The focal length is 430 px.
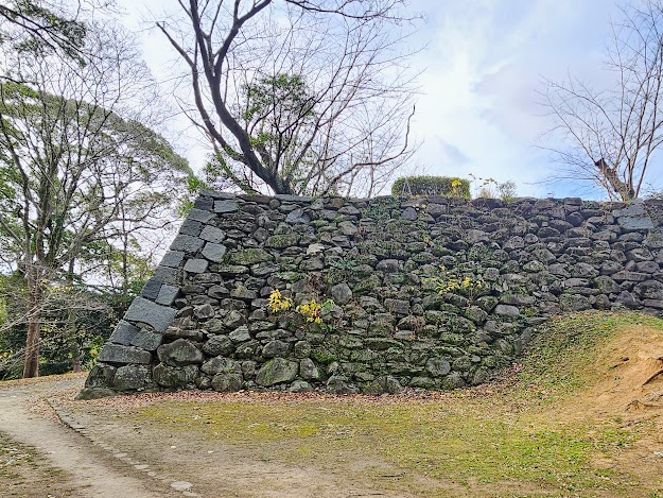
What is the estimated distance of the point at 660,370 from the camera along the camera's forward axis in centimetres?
485

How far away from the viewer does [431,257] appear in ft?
30.3

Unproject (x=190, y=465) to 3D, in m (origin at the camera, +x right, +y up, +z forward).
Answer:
(-1.25, -2.03, 4.01)

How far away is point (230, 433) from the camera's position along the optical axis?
16.9 feet

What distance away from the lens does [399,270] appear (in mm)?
9046

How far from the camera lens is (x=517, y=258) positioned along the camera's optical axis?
30.2 feet

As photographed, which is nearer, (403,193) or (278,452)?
(278,452)

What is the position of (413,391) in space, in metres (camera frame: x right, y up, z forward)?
(1.55, -2.66, 7.45)

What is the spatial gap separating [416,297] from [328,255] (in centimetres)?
209

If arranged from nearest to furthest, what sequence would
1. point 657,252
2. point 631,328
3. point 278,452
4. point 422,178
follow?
point 278,452, point 631,328, point 657,252, point 422,178

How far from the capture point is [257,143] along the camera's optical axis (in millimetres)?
14411

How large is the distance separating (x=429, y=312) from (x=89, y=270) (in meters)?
13.2

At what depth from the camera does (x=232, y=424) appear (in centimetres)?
563

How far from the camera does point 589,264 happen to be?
29.3 ft

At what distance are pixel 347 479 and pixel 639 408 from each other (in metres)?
3.60

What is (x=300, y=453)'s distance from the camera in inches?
166

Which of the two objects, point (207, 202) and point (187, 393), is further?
point (207, 202)

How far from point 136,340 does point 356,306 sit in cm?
403

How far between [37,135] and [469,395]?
14.9m

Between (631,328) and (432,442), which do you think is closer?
(432,442)

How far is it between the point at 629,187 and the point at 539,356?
8178 mm

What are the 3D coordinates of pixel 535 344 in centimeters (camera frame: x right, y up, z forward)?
(415, -194, 781)

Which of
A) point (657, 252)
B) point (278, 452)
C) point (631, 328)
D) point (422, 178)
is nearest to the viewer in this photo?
point (278, 452)
